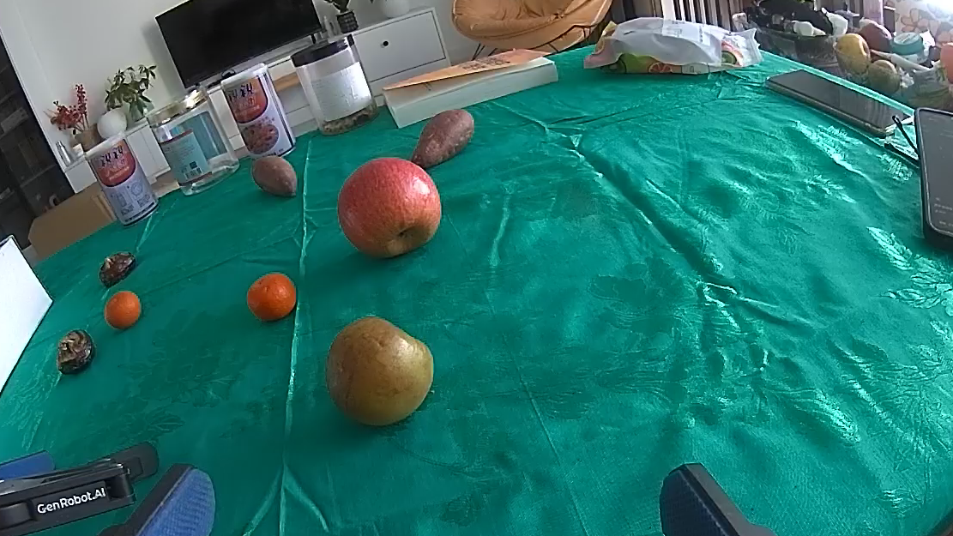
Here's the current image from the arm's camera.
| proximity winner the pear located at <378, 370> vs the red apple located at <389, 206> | pear |
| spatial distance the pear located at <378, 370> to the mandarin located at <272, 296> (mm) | 140 |
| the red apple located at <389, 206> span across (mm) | 66 |
